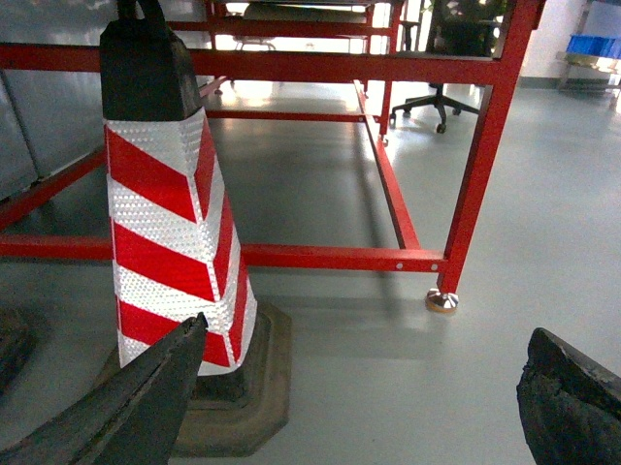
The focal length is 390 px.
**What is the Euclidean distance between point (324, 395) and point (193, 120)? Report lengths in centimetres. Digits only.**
53.8

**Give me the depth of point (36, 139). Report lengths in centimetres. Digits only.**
127.6

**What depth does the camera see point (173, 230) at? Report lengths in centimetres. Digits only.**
53.5

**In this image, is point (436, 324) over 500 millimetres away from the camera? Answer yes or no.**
yes

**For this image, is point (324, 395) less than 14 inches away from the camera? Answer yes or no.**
no

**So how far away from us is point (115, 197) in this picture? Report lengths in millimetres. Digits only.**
514

